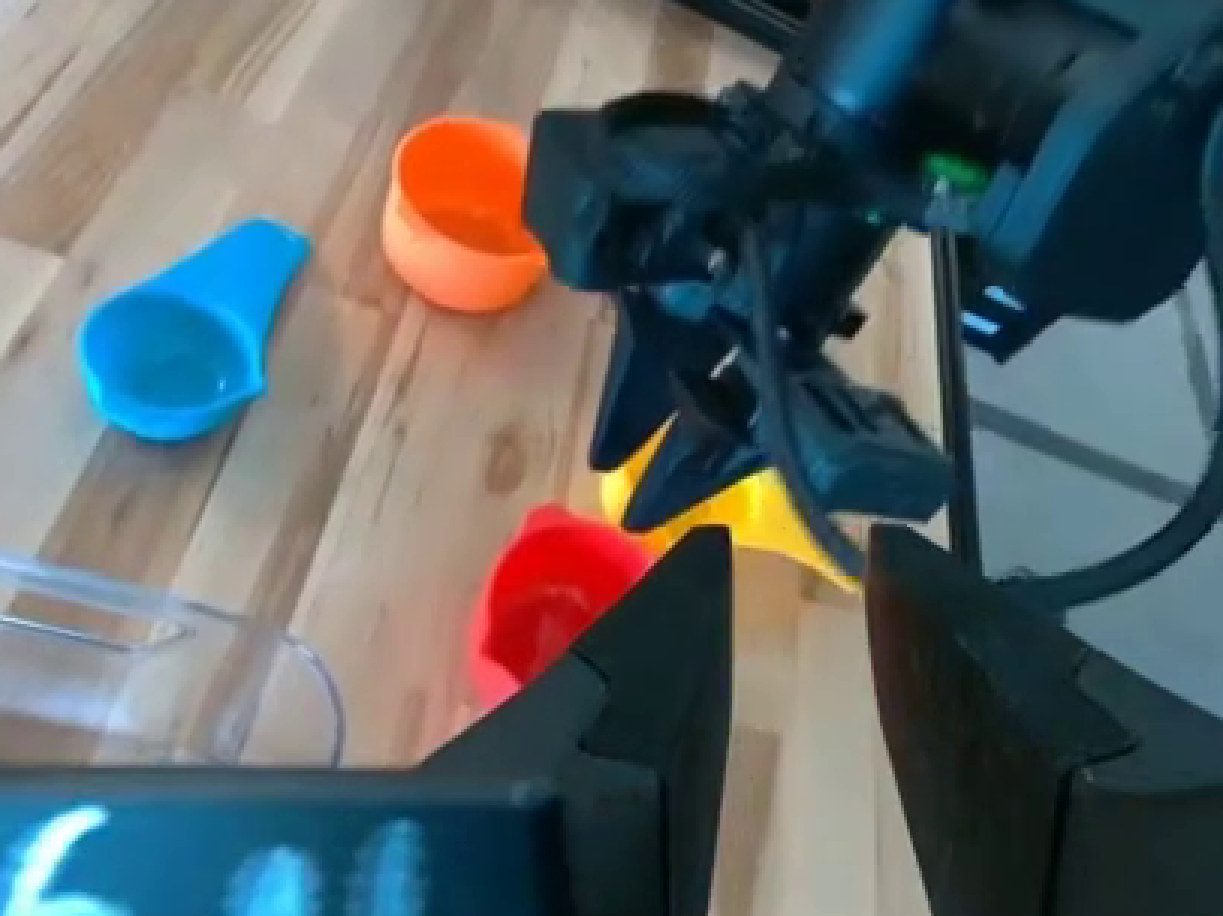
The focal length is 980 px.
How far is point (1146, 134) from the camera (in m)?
0.204
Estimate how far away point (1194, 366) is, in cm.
251.9
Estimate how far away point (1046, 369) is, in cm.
221.1
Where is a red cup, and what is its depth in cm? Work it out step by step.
Pixel: (570, 564)
Edges: (471, 659), (605, 525)
Apparent size = √((605 - 471)² + (659 - 525)²) = 190 px
True size ≈ 7.5 cm
Distance from the camera = focal length · true size / apparent size = 980 · 7.5 / 190 = 38.7 cm
